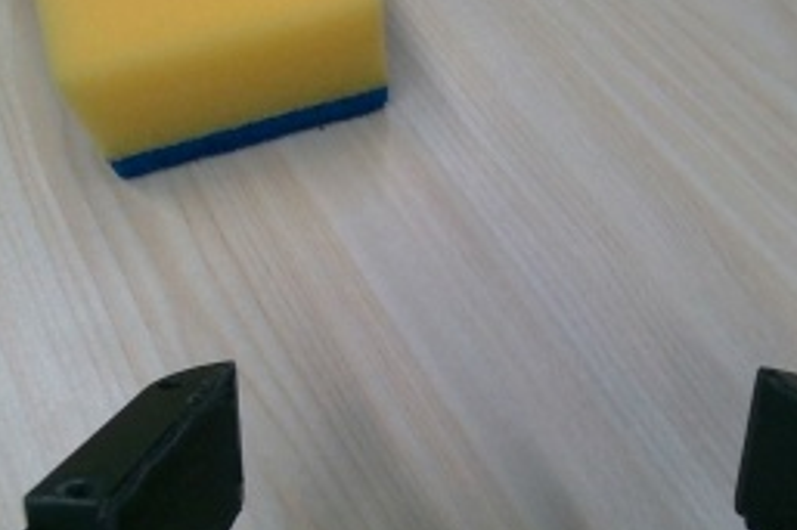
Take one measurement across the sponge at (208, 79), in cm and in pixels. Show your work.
Real size ≈ 7.1 cm
Endpoints: (54, 79), (386, 79)
Size in the image = 386 - 54 = 332 px
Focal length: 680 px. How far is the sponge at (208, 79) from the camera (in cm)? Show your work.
Distance = focal length · real size / size in the image = 680 · 7.1 / 332 = 14.5 cm
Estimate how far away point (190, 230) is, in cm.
15.9
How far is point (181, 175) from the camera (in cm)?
16.4
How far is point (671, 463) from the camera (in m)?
0.142
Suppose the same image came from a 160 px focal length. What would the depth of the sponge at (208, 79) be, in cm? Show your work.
Distance = focal length · real size / size in the image = 160 · 7.1 / 332 = 3.4 cm
